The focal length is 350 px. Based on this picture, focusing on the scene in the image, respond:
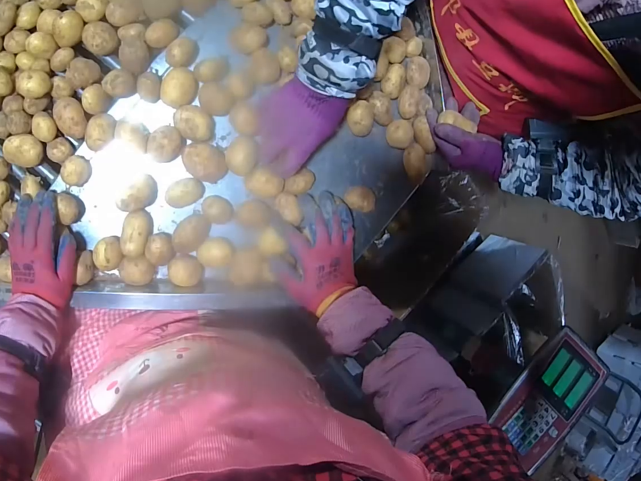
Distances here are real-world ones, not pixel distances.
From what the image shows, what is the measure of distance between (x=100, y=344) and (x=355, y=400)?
34.9 centimetres

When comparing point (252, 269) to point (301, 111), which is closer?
point (301, 111)

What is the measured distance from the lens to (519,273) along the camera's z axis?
0.945 m

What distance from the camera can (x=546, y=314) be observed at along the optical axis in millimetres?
1077

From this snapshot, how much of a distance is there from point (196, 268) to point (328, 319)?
0.192 metres

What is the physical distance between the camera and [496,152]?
0.459 metres

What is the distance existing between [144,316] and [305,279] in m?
0.246

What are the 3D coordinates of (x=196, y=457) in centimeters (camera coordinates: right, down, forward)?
(-5.3, 10.4, 13.5)

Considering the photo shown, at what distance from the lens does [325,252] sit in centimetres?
46.4

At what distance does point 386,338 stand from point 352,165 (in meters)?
0.267

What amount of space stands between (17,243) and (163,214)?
0.214 meters

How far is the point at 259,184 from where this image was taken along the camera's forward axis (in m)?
0.469

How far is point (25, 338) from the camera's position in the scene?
27.5 centimetres

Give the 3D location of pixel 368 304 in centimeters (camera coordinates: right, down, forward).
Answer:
(6.4, 8.2, 44.8)

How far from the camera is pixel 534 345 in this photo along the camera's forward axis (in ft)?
3.762

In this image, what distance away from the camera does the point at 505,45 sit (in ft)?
1.038

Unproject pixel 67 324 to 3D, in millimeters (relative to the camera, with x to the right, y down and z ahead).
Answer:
(-338, 120, 376)

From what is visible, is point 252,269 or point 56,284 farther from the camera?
point 252,269

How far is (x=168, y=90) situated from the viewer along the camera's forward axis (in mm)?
389

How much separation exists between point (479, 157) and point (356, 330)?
302mm
